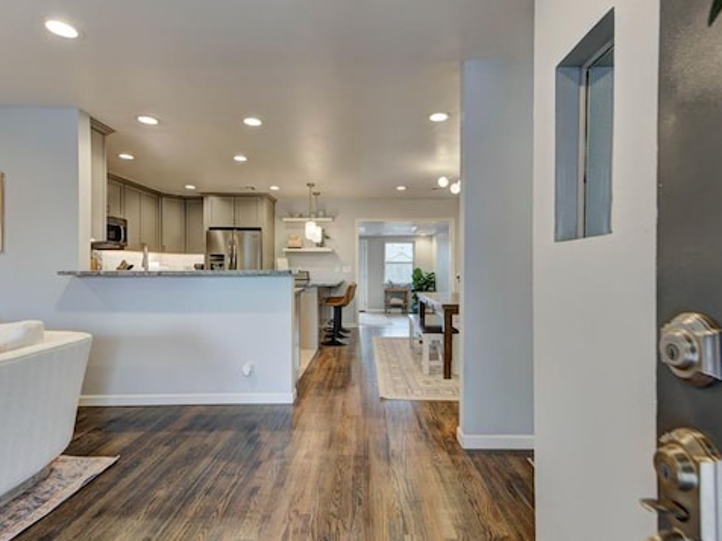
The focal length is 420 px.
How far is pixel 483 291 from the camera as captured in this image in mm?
2595

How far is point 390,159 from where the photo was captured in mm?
4794

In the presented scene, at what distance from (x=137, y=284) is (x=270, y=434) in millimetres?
1660

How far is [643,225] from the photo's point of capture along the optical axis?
934 mm

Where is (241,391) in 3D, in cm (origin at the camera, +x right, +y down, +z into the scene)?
(-98, 99, 342)

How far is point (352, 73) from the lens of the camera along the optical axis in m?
2.71

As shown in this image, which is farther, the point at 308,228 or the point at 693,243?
the point at 308,228

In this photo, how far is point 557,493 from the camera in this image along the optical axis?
134 cm

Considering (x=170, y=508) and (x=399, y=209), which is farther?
(x=399, y=209)

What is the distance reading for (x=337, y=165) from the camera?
16.6 ft

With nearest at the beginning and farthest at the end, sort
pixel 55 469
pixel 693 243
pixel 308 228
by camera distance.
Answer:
pixel 693 243, pixel 55 469, pixel 308 228

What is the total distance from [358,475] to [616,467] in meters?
1.47

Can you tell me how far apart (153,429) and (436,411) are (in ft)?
6.63

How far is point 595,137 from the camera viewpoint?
1.33 metres

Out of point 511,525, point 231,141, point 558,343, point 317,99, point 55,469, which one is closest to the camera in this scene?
point 558,343

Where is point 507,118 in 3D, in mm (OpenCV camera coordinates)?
(886, -918, 2602)

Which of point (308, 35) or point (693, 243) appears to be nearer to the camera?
point (693, 243)

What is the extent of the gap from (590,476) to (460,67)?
7.68 feet

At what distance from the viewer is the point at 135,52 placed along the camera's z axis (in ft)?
8.01

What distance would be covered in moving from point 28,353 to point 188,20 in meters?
1.75

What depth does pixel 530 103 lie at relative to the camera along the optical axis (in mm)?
2582

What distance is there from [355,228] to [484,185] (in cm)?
479

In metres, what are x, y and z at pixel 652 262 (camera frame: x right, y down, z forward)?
(0.62, -0.02, 0.90)
